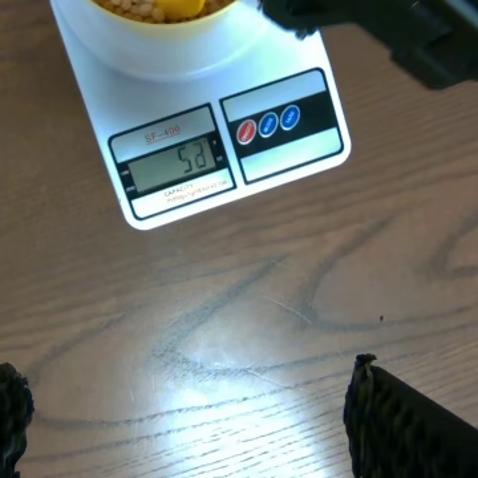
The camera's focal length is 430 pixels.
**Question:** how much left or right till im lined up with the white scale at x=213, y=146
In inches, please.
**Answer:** Around 0.6 inches right.

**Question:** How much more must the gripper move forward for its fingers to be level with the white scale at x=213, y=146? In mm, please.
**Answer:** 197 millimetres or so.

